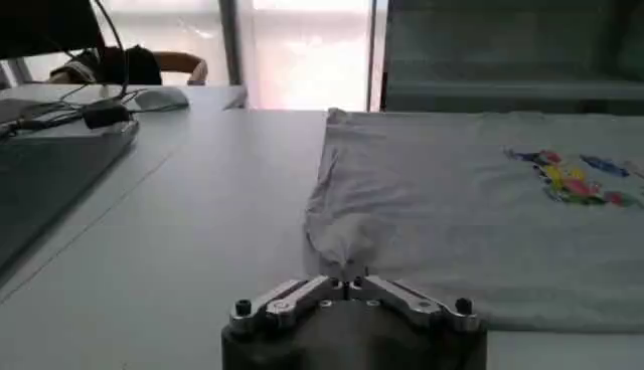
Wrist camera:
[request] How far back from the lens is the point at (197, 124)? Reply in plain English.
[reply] It's 57.7 centimetres away.
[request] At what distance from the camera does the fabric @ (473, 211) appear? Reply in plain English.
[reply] Close to 33.4 centimetres.
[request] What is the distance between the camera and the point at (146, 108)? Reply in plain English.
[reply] 63.9 centimetres, roughly.
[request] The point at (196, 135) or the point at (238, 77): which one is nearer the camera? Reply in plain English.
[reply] The point at (196, 135), by the look of it.
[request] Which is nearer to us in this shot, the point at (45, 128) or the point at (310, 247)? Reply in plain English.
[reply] The point at (310, 247) sits closer.
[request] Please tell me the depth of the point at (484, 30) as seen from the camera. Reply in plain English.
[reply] Estimated at 134.4 centimetres.
